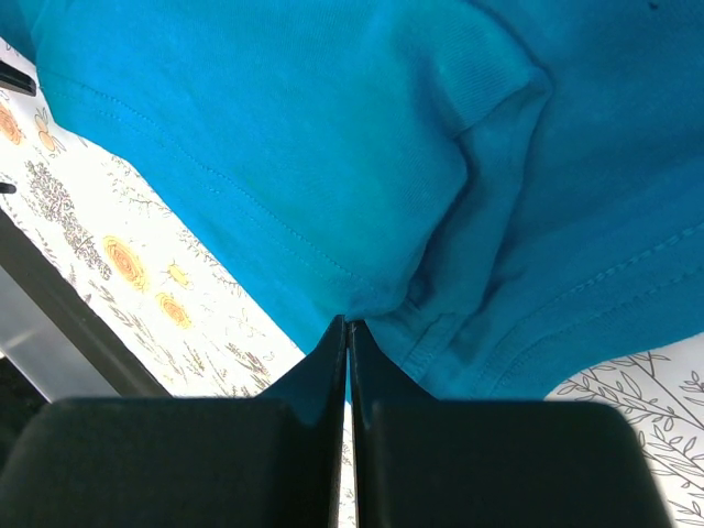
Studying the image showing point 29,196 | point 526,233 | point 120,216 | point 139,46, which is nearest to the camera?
point 526,233

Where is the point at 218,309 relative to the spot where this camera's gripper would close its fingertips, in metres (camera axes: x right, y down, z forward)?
(-0.069, 0.002, 0.078)

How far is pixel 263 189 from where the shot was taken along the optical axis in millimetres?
146

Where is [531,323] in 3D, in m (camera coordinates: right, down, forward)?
(0.049, 0.015, 0.117)

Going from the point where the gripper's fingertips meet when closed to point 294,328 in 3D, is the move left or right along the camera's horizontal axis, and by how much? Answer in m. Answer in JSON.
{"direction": "left", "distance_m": 0.023}

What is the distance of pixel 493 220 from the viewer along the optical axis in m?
0.109

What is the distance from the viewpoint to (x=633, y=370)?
11.7 cm

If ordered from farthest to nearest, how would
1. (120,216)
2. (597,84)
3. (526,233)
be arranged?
(120,216) → (526,233) → (597,84)

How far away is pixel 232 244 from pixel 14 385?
818 millimetres

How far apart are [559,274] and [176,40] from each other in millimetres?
129

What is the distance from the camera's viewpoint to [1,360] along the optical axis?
0.727 metres

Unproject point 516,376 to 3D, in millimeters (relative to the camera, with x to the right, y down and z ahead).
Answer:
(50, 33, 130)

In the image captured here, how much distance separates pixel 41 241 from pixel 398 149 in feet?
1.080

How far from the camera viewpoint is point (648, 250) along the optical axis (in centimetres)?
9.2

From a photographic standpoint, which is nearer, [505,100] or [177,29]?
[505,100]

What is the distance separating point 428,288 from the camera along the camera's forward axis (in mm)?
131

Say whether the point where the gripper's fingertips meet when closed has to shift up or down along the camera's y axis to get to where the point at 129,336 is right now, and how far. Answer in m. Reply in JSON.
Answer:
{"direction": "down", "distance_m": 0.032}

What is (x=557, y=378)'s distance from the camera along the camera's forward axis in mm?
124

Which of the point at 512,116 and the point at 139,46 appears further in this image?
the point at 139,46

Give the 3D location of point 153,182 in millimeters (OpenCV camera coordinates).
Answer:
(-84, -37, 182)

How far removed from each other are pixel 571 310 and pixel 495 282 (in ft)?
0.071

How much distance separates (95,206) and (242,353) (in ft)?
0.390

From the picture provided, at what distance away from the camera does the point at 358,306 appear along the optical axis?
14.5 centimetres

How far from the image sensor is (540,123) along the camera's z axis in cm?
9.4

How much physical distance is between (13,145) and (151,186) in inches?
5.77

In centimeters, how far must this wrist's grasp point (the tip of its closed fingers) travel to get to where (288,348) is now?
6.9

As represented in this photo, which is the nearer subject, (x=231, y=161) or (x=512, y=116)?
(x=512, y=116)
